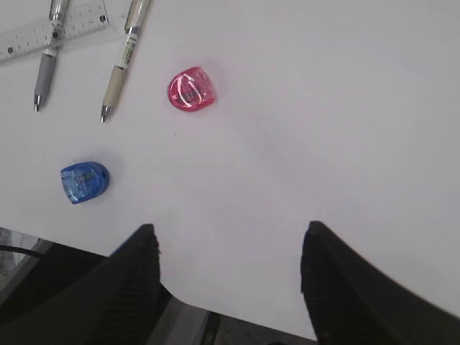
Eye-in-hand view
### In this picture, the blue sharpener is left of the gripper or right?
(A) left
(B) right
A

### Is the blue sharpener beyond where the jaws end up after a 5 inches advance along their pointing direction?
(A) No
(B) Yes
B

